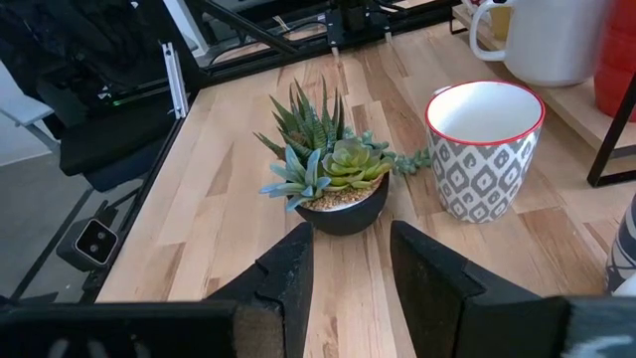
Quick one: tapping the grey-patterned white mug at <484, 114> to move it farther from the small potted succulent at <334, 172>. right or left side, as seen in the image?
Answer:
Left
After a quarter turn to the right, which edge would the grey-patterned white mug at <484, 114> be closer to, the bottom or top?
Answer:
Bottom
